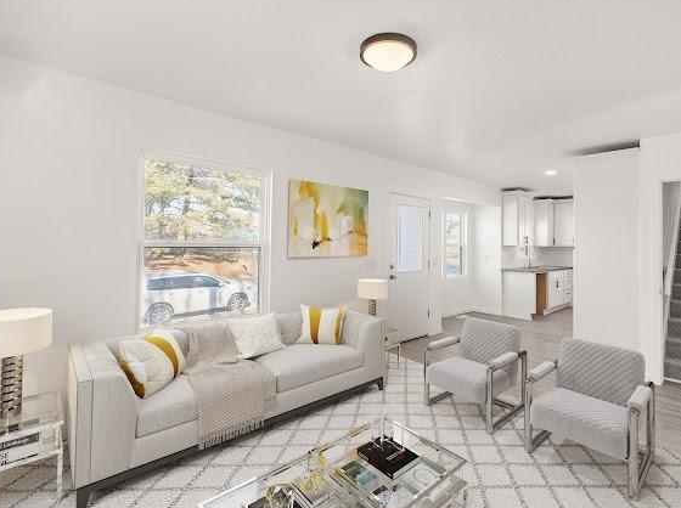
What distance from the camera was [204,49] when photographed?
7.34 ft

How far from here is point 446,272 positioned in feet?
22.5

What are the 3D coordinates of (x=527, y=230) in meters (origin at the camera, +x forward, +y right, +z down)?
(7.17, 3.85, -0.48)

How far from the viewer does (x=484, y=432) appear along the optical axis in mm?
2623

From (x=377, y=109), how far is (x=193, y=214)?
189 cm

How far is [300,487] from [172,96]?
296 cm

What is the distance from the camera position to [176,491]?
6.69 feet

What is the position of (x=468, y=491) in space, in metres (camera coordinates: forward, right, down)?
(2.01, 0.74, 1.37)

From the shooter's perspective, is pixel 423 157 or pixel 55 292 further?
pixel 423 157

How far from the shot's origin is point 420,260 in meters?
5.28

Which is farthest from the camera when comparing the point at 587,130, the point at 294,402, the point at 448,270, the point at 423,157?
the point at 448,270

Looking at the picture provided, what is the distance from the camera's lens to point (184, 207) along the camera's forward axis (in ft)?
10.5

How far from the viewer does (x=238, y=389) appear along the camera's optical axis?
245 cm

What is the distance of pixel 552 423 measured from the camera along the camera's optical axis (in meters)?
2.17

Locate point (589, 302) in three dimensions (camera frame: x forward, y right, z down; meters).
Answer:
(4.08, 2.94, 0.57)

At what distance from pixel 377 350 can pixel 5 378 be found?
2.58m

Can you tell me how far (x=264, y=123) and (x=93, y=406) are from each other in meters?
2.70

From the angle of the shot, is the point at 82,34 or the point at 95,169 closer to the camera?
the point at 82,34

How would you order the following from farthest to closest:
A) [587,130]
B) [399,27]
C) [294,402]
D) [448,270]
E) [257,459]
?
[448,270] > [587,130] > [294,402] > [257,459] > [399,27]

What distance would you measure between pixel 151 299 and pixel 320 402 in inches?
65.6

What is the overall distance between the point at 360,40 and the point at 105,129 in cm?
202

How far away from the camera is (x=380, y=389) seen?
3.39 m

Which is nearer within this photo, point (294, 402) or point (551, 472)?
point (551, 472)
